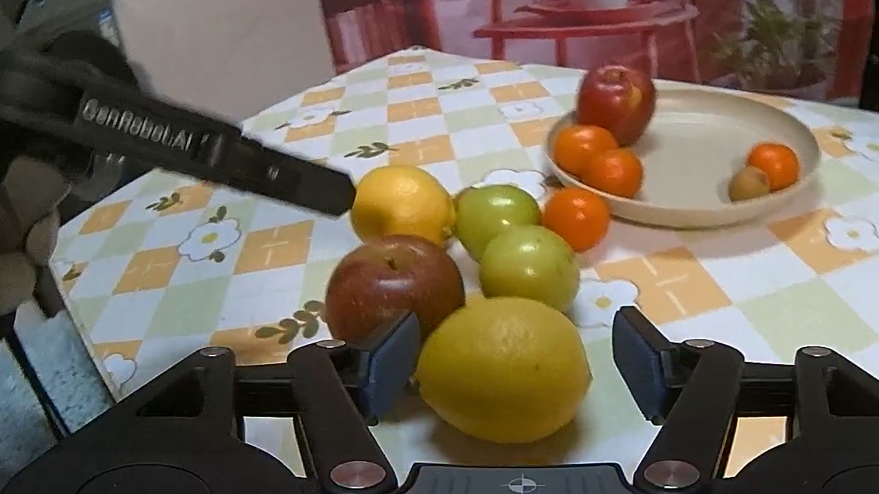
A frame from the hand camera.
**Question:** Suppose the image is rotated 180 degrees. Which of the dark red apple seen at column 391, row 275 or the large lemon seen at column 503, row 369 would end up nearer the top edge?
1. the dark red apple
2. the large lemon
**Answer:** 2. the large lemon

**Question:** If the beige plate seen at column 701, row 134 gets towed away from the middle of the image, which side goes last, left or right?
1. left
2. right
**Answer:** 1. left

